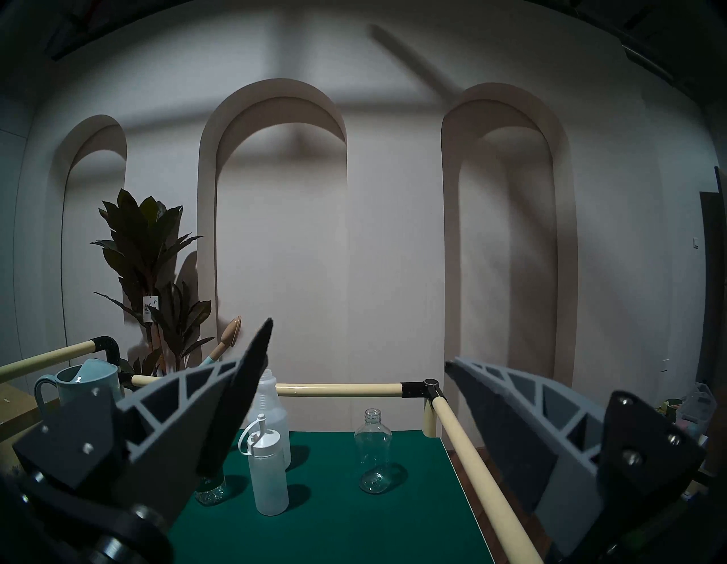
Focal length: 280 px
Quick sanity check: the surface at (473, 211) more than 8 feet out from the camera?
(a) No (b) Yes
a
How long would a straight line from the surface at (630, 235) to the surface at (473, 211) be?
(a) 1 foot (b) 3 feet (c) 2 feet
b
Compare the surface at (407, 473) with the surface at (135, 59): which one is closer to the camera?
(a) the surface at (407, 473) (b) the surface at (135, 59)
a
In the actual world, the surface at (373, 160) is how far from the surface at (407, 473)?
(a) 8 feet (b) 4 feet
b
